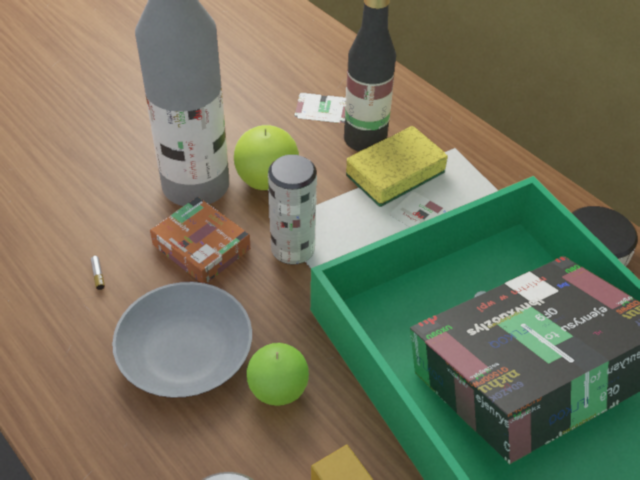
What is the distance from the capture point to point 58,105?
46.09 inches

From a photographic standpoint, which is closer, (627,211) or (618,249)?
(618,249)

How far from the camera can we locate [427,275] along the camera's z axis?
0.975 m

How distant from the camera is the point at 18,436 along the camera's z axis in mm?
835

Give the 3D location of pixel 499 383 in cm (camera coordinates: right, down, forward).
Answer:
(16.5, 13.2, 76.6)

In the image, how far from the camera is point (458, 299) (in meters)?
0.953

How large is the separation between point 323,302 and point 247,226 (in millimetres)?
186

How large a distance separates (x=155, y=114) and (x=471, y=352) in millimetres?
442

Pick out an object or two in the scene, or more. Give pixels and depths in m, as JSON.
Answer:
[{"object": "battery", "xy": [97, 273], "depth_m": 0.960}, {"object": "card", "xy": [321, 108], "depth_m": 1.177}]

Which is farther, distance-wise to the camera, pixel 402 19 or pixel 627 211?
pixel 402 19

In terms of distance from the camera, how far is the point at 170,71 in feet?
2.917

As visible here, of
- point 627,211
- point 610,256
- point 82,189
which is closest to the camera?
point 610,256

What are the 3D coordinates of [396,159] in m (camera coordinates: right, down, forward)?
(0.098, -0.103, 1.064)

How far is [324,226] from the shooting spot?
1.027 meters

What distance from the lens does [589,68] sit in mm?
1353

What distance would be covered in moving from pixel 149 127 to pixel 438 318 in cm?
51.3

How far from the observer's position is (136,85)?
1.203 metres

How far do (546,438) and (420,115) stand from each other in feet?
1.777
